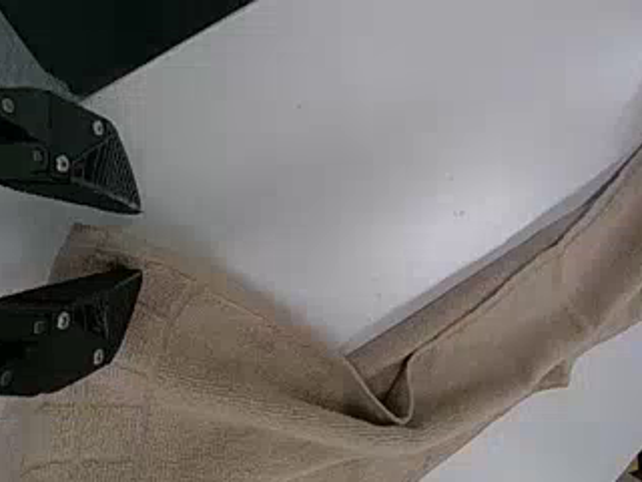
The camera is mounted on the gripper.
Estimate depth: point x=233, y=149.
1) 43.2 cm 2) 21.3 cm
2)
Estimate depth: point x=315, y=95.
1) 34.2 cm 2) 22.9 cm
2)
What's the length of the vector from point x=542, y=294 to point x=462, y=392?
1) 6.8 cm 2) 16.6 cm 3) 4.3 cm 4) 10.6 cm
4)
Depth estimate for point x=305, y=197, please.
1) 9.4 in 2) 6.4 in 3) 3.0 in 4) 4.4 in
1)
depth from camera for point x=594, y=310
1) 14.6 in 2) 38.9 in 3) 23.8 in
1)
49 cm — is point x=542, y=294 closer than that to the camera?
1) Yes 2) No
1)
